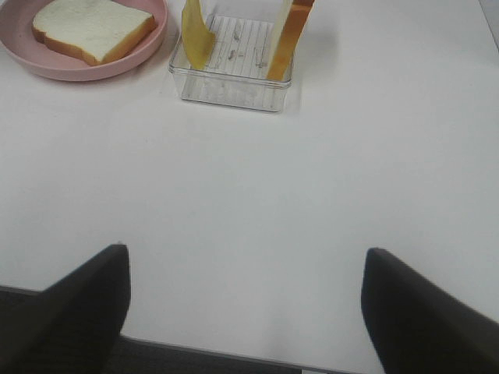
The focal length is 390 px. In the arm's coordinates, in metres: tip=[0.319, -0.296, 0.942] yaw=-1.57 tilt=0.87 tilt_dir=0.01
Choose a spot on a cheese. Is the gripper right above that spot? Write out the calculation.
Cheese: pixel (198, 39)
Going straight down, the gripper lands at: (243, 344)
Offset right in the image: about -0.056 m
Offset up in the image: about 0.338 m
Image right, in the arm's axes = (cos(yaw), sin(yaw)) = (cos(-1.57), sin(-1.57)) = (0.001, -1.000)
Image up, in the arm's axes = (-sin(yaw), cos(yaw)) = (1.000, 0.001)
Move = offset right * image right + offset up * image up = -0.056 * (0.001, -1.000) + 0.338 * (1.000, 0.001) = (0.338, 0.056) m
Goal = tip + move = (0.319, -0.296) + (0.338, 0.056) = (0.657, -0.240) m
Distance to move = sqrt(0.338^2 + 0.056^2) = 0.343 m
Lined up (within 0.02 m)? 0.343 >= 0.02, so no
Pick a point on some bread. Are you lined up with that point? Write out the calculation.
Bread: pixel (96, 31)
Going straight down, the gripper lands at: (243, 344)
Offset right in the image: about -0.177 m
Offset up in the image: about 0.343 m
Image right, in the arm's axes = (cos(yaw), sin(yaw)) = (cos(-1.57), sin(-1.57)) = (0.001, -1.000)
Image up, in the arm's axes = (-sin(yaw), cos(yaw)) = (1.000, 0.001)
Move = offset right * image right + offset up * image up = -0.177 * (0.001, -1.000) + 0.343 * (1.000, 0.001) = (0.343, 0.177) m
Goal = tip + move = (0.319, -0.296) + (0.343, 0.177) = (0.662, -0.119) m
Distance to move = sqrt(0.343^2 + 0.177^2) = 0.386 m
Lined up (within 0.02 m)? 0.386 >= 0.02, so no
